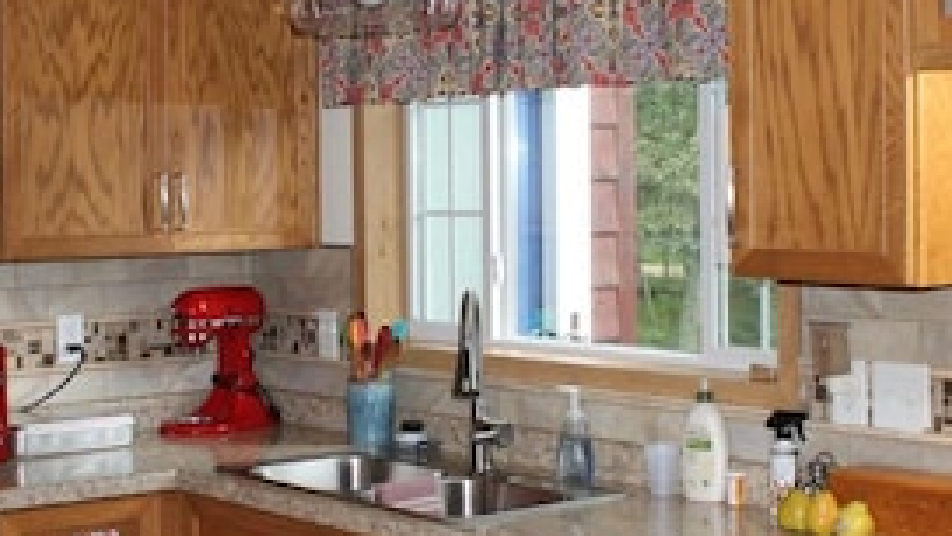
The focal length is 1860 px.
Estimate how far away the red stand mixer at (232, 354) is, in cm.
460.2
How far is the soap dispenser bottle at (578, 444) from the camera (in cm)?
383.8
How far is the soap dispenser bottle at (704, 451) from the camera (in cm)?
356.2
